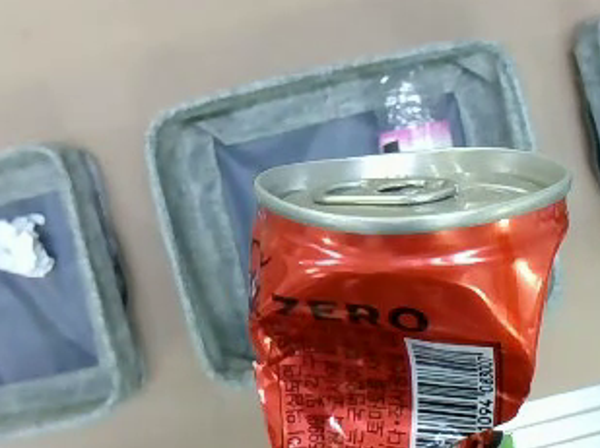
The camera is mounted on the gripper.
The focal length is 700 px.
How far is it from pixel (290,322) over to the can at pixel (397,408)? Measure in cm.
The distance is about 2.1cm.
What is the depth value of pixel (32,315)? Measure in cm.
It's 61.0cm away.
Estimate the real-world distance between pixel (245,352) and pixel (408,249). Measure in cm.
It's about 50.2cm.
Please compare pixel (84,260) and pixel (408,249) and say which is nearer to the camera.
Pixel (408,249) is nearer the lens.
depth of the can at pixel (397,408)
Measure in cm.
It's 10.5cm away.
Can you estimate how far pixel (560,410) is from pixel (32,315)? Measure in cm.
The distance is about 56.7cm.
